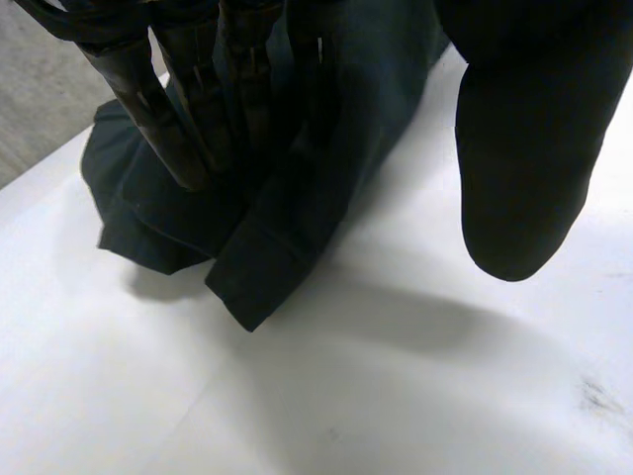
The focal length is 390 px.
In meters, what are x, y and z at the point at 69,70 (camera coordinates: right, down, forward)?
(-0.356, -0.245, 0.553)

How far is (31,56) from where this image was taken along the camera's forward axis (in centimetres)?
51.8

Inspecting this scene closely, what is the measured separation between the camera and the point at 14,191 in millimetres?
499

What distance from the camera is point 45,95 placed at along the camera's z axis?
538 millimetres

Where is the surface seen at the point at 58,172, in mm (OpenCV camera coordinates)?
(-334, -88, 497)

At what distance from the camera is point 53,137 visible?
0.555m

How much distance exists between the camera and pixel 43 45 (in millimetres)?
525

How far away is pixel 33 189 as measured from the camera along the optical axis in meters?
0.487

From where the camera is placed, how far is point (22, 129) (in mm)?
526

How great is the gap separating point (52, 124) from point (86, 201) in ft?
0.697

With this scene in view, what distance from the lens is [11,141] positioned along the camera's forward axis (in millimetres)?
519
